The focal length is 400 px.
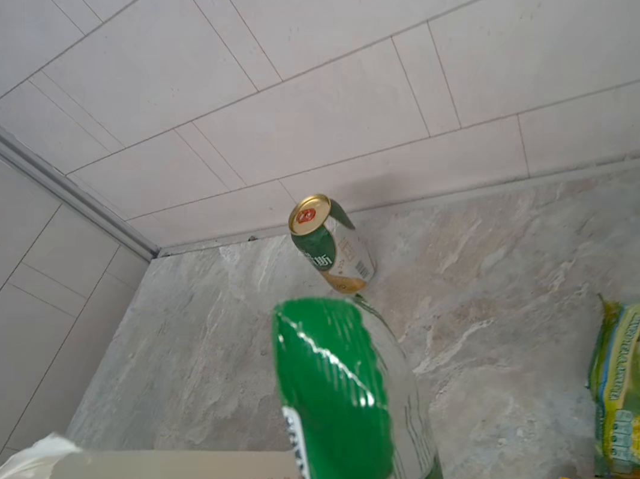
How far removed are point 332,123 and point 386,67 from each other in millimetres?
101

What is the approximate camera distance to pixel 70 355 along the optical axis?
2.473 feet

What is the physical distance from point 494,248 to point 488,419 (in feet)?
0.568

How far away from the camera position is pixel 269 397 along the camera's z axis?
0.482 meters

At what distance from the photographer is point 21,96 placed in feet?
2.061

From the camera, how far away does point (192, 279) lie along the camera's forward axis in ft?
2.350

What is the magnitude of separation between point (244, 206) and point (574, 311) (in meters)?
0.509

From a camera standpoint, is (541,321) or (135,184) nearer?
(541,321)

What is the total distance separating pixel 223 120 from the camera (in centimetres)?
55.4

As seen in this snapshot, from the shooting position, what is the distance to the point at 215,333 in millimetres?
604

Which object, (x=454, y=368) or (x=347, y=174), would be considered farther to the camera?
(x=347, y=174)

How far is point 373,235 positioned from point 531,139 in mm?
217

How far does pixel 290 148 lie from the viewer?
55.9 cm

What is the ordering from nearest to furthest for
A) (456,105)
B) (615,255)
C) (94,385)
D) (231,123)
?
(615,255)
(456,105)
(231,123)
(94,385)

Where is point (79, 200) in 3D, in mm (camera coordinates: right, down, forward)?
(-438, -64, 788)

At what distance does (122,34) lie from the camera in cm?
49.4

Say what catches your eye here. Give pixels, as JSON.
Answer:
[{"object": "green packet", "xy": [341, 392]}]

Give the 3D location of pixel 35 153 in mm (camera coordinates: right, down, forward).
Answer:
(-476, -134, 734)
